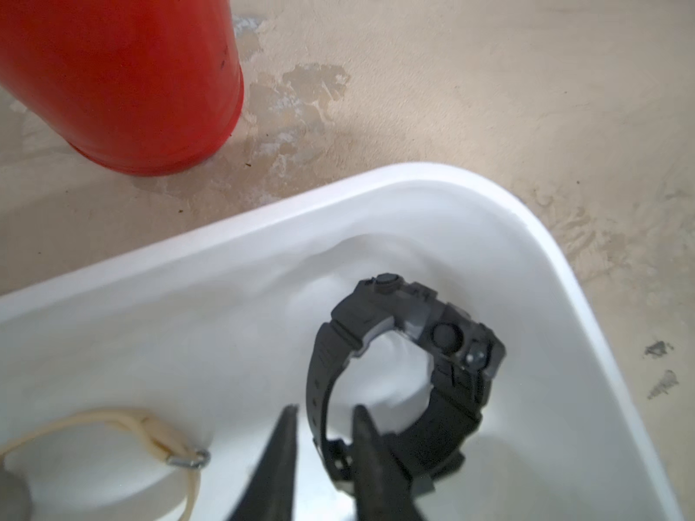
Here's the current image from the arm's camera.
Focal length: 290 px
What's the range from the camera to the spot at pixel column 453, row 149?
It's about 6.7 inches away.
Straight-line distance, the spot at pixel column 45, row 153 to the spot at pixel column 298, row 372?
My estimate is 5.8 inches.
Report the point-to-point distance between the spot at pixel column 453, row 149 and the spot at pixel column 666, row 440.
Around 7.4 inches.
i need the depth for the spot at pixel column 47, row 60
It's roughly 2.9 inches from the lens.
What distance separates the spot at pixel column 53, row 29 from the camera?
It's 2.6 inches away.
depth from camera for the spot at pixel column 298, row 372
Approximately 5.1 inches.
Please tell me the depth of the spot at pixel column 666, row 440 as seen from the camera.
Around 6.8 inches.
